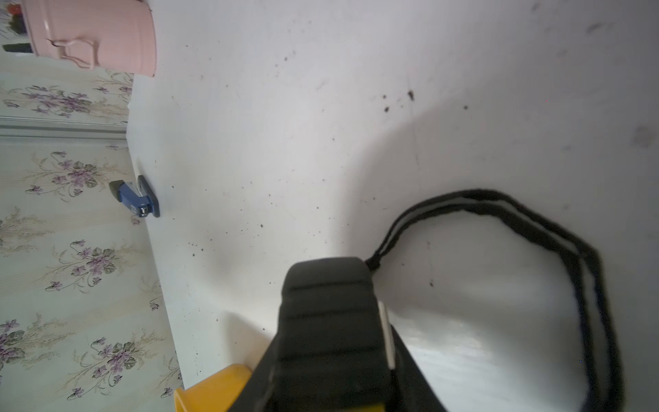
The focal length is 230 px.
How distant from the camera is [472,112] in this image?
0.082 metres

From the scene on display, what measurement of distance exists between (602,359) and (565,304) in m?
0.015

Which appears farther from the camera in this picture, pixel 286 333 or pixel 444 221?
pixel 444 221

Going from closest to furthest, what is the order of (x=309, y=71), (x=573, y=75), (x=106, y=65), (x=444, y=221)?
(x=573, y=75), (x=444, y=221), (x=309, y=71), (x=106, y=65)

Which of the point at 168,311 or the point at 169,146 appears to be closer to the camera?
the point at 169,146

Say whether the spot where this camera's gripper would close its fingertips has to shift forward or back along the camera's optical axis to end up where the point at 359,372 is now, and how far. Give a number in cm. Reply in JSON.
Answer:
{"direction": "back", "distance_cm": 3.1}

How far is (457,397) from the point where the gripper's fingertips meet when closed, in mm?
61

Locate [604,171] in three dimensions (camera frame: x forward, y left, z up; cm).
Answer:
(6.3, -7.5, 0.8)

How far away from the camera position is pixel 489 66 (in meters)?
0.076

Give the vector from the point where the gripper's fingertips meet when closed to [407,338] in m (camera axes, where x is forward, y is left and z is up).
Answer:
(0.018, -0.037, -0.010)

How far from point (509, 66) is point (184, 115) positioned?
33.0 cm

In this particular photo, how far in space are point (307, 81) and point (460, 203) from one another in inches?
4.01

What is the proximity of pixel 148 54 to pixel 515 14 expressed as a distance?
0.429 metres

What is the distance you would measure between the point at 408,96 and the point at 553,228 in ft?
0.214

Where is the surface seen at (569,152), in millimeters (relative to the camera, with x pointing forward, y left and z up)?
(67, -69, 14)

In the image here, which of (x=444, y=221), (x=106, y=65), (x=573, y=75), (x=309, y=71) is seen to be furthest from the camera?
(x=106, y=65)

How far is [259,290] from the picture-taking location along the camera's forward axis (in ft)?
0.712

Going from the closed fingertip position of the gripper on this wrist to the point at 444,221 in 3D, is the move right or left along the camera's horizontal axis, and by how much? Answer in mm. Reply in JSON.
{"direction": "right", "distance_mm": 45}

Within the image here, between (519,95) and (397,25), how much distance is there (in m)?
0.053

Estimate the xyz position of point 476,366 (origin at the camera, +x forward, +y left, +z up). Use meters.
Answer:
(0.093, -0.059, -0.061)

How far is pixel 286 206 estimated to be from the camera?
0.166m

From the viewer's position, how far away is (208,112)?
0.236 m

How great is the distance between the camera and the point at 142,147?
496mm

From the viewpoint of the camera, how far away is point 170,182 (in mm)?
383

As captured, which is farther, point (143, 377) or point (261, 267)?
point (143, 377)

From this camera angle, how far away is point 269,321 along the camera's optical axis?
8.31 inches

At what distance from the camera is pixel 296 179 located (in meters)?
0.154
